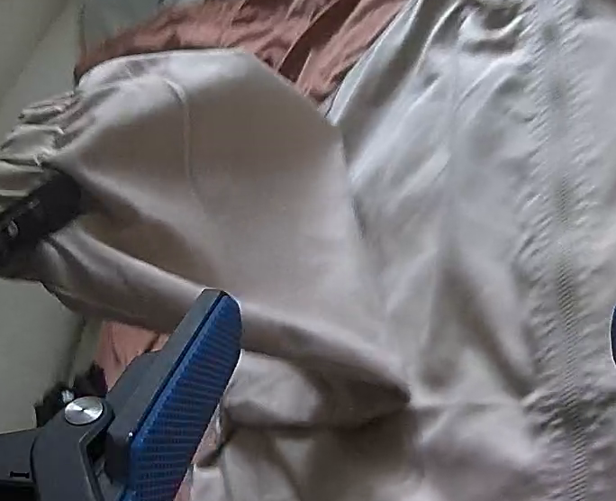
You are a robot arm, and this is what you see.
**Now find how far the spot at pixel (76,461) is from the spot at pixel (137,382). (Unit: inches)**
0.8 inches.

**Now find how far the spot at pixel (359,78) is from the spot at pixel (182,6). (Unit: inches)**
20.5 inches.

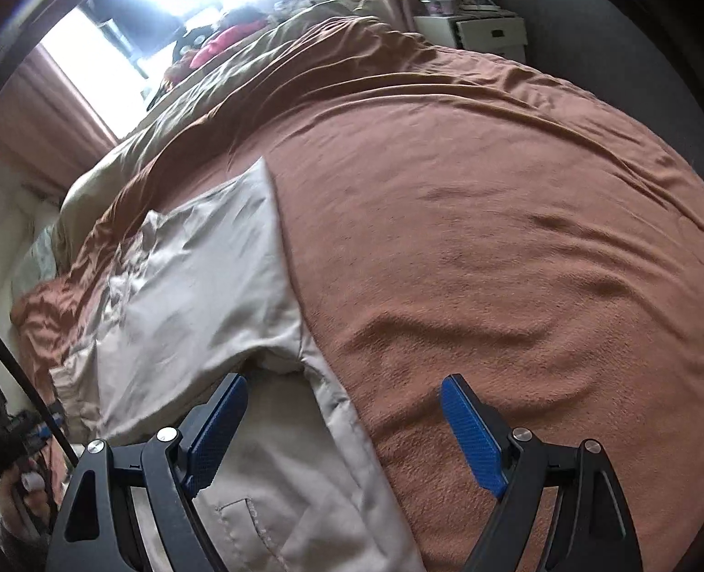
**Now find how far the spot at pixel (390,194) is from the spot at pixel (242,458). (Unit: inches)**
9.5 inches.

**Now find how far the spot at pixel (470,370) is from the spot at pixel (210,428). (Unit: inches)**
5.6 inches.

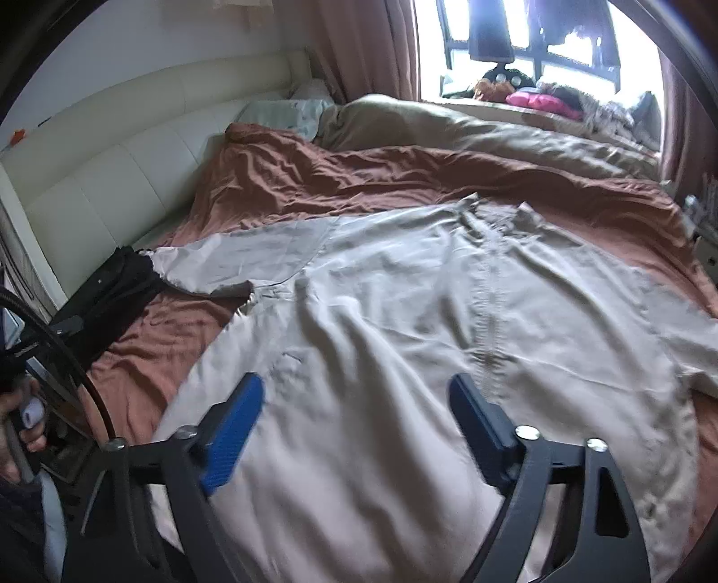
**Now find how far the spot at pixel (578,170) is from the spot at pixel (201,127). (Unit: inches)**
51.3 inches.

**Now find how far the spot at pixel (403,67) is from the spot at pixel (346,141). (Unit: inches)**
24.2 inches.

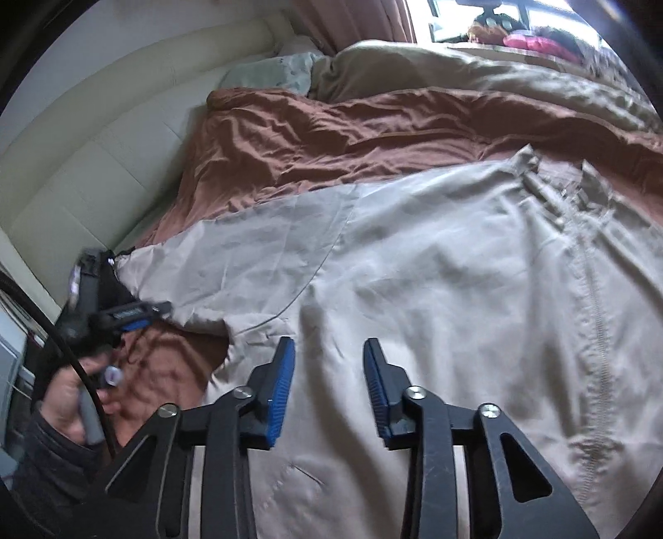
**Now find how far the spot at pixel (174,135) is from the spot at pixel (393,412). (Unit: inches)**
36.6 inches.

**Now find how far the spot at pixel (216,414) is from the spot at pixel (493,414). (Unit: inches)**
3.6 inches.

